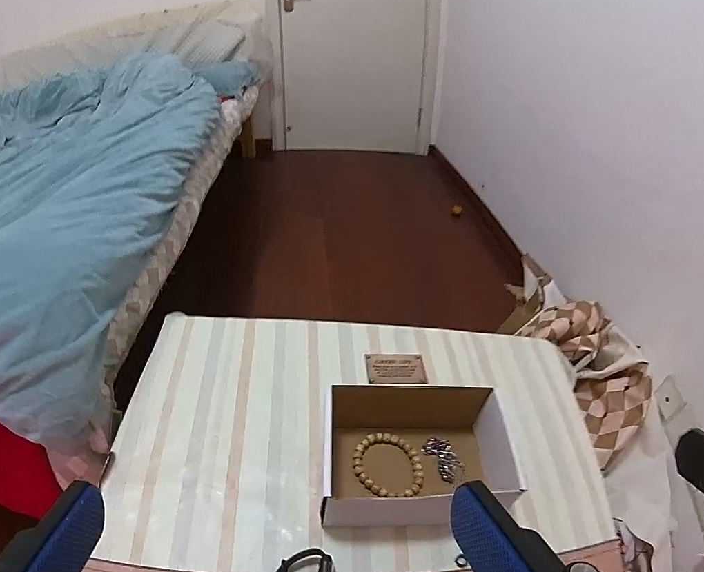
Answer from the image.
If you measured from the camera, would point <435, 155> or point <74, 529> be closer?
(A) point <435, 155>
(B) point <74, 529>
B
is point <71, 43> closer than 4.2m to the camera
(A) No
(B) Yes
B
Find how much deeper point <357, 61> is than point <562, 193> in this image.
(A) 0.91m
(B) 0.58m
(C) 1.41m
A
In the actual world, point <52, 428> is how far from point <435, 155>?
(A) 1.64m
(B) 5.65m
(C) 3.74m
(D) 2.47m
D
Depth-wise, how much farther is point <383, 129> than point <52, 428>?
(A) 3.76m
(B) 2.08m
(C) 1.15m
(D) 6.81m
B
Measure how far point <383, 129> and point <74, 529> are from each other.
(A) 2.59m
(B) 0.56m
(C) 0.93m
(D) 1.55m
A
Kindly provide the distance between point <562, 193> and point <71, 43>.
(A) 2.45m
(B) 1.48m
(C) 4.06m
A
